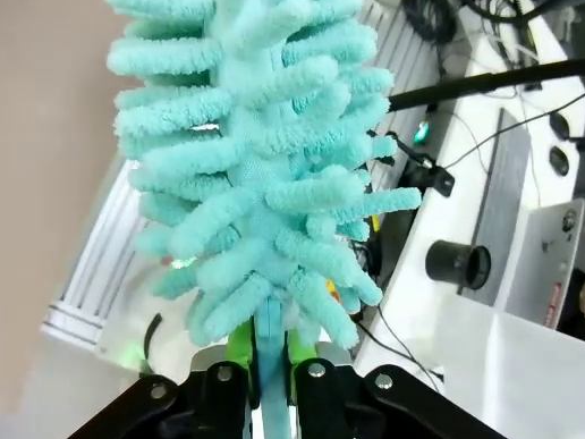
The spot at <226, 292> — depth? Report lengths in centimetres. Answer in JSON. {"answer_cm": 10.8}
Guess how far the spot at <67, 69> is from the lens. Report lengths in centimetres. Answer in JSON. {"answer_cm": 41.7}
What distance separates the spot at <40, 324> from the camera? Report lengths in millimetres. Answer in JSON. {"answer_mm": 427}
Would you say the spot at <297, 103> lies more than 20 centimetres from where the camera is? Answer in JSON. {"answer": false}
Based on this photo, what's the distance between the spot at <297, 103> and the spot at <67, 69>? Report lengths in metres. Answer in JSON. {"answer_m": 0.441}
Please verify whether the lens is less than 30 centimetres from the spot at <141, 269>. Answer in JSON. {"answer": false}
